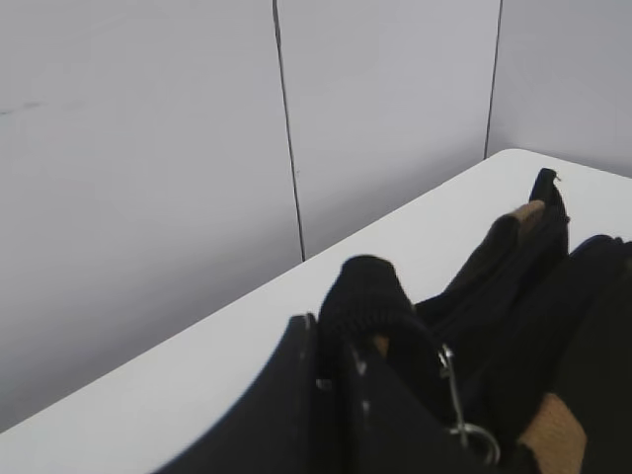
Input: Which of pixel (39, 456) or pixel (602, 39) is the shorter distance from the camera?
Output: Pixel (39, 456)
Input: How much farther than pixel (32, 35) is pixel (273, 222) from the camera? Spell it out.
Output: Twenty-five centimetres
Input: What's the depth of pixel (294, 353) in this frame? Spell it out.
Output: Ten centimetres
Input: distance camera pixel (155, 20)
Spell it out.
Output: Forty-eight centimetres
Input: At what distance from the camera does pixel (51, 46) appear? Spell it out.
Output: Forty-three centimetres
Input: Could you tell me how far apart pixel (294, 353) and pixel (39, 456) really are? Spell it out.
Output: Thirty-eight centimetres
